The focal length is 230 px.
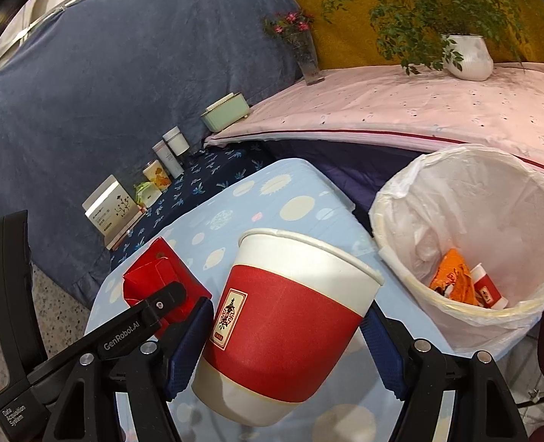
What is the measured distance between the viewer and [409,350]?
6.4 cm

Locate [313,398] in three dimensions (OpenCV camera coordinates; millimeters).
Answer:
(31, 140, 146)

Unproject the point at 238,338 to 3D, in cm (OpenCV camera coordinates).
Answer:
(-1.4, 4.7, 8.5)

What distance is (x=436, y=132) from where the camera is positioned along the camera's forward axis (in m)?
0.272

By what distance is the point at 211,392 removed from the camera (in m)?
0.081

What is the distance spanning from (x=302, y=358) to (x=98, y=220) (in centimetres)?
106.9

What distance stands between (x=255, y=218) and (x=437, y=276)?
1.053 ft

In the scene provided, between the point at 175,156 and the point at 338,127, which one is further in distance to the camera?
the point at 175,156

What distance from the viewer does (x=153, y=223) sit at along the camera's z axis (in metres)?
0.724

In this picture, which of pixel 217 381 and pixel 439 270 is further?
pixel 439 270

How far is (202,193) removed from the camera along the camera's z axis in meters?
0.759

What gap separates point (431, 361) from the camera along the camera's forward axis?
0.181 feet

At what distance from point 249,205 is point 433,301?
1.071 feet

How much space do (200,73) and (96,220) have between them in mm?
800

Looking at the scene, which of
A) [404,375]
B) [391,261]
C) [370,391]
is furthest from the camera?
[391,261]

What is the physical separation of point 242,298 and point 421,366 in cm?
7.3

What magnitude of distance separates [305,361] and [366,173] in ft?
2.177

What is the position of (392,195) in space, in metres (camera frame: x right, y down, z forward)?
(0.138, -0.031, 0.247)

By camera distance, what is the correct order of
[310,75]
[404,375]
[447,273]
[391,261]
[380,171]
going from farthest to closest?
[310,75]
[380,171]
[447,273]
[391,261]
[404,375]

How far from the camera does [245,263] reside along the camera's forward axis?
10.0 centimetres

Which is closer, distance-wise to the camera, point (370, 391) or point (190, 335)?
point (190, 335)

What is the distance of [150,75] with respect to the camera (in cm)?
79.2

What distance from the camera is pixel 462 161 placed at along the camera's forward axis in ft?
0.804
